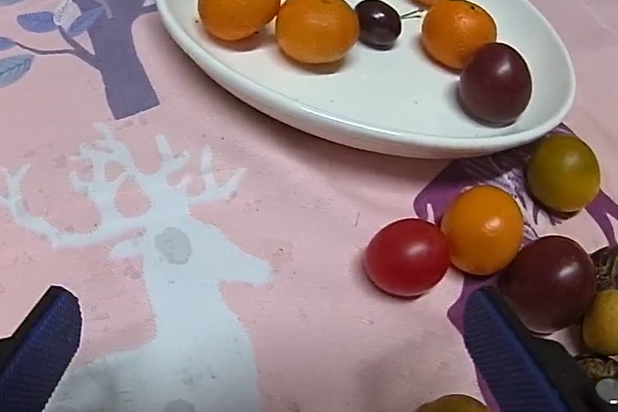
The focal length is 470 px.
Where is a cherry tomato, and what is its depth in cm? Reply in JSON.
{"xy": [407, 257], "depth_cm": 15.8}
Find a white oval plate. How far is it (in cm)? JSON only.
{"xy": [381, 101], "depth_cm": 23.4}
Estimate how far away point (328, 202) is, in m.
0.194
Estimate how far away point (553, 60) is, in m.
0.255
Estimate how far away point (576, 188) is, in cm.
19.0
